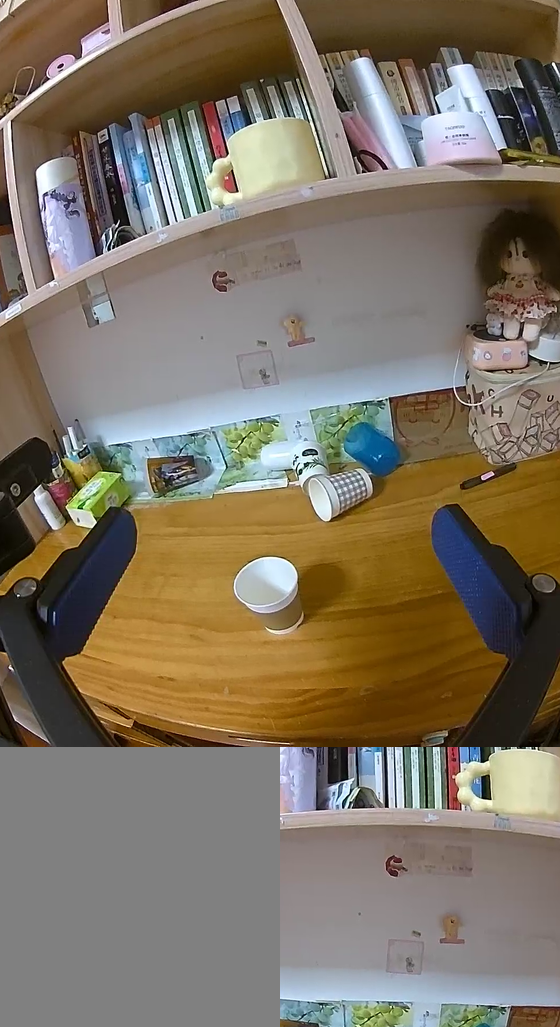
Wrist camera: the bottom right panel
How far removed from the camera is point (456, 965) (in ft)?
2.117

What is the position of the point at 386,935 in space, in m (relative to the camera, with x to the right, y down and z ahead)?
(-0.065, 0.094, 0.633)

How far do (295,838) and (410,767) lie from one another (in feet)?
0.935

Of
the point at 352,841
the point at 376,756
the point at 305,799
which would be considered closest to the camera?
the point at 305,799

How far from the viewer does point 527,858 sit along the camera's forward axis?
2.073ft

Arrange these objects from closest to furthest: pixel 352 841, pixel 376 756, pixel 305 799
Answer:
pixel 305 799, pixel 376 756, pixel 352 841

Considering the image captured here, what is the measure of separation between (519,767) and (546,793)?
4.0 centimetres

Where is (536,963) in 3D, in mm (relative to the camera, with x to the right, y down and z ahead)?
(253, 148, 652)

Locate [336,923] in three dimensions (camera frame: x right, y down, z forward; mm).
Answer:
(-164, 70, 626)

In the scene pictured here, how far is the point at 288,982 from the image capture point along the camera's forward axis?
632mm

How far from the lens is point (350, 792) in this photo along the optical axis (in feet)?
1.194

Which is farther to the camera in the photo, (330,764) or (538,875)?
(538,875)

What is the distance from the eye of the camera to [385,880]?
2.047 ft

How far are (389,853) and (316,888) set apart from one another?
0.518ft

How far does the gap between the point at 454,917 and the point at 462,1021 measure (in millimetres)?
225

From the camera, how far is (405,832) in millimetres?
617

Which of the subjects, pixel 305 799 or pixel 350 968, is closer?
pixel 305 799

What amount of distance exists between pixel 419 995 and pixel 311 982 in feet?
0.756

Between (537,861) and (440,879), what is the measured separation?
0.203m

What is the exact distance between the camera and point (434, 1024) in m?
0.654

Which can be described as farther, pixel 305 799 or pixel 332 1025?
pixel 332 1025

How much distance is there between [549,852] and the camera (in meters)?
0.632

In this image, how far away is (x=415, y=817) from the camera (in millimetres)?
318
